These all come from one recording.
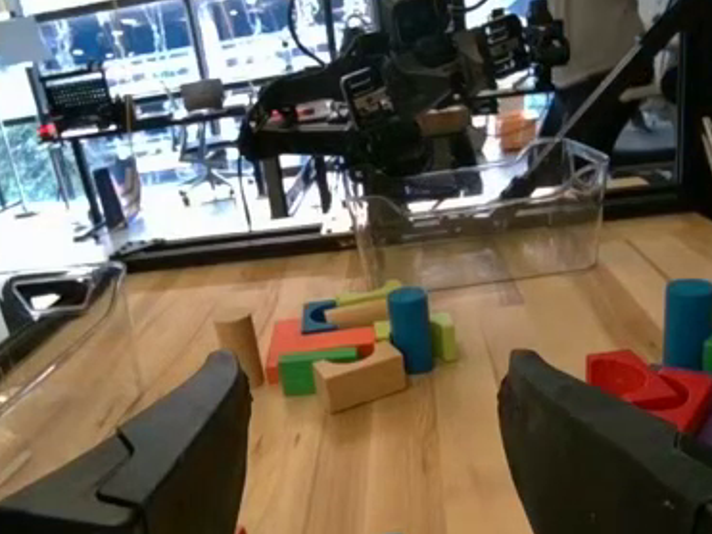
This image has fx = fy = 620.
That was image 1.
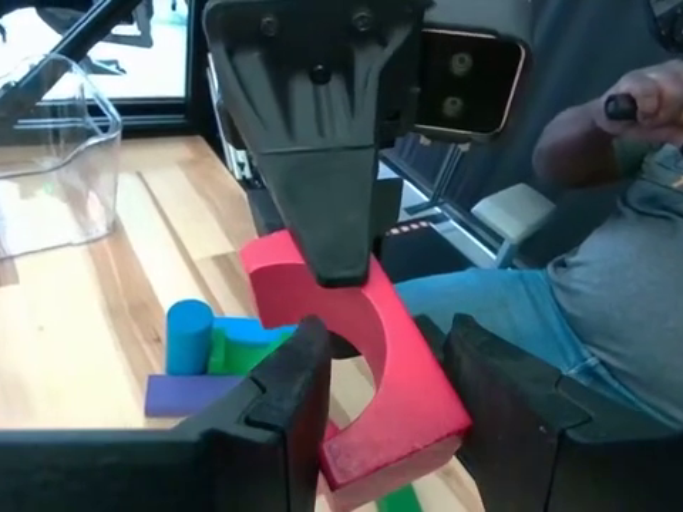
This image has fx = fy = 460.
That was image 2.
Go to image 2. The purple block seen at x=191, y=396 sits 0.30 metres from the camera.
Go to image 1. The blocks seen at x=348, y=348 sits 0.44 metres from the camera.
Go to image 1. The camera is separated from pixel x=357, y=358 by 0.44 metres.
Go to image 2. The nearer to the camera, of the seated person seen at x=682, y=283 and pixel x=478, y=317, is the seated person seen at x=682, y=283.
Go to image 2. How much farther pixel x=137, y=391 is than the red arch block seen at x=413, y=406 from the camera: 0.23 metres.
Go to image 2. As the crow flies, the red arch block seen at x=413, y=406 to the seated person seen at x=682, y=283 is 0.66 metres.
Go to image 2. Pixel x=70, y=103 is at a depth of 0.48 metres.
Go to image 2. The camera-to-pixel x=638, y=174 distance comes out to 0.66 metres.
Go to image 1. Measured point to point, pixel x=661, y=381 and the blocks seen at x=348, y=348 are 0.20 metres apart.
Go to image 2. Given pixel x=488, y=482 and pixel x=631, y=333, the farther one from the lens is pixel x=631, y=333.
